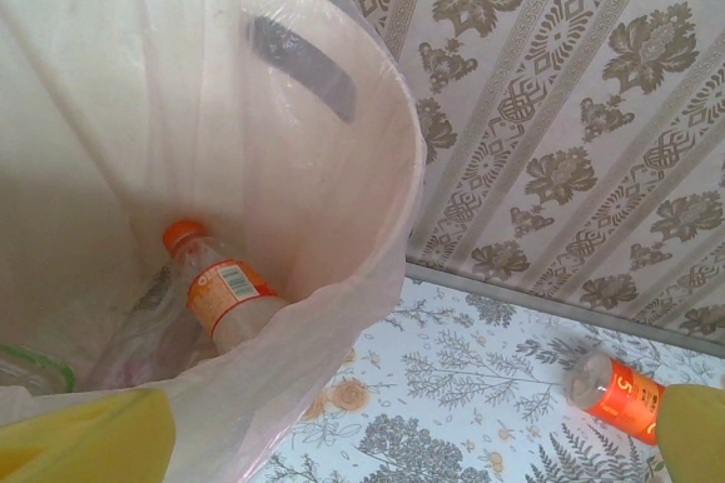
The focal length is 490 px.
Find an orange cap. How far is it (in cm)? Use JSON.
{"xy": [184, 229], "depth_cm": 39.0}
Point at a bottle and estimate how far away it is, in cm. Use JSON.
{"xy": [229, 298], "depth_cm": 33.8}
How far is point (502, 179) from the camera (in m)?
0.471
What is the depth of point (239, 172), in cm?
34.0
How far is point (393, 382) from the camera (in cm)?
45.2
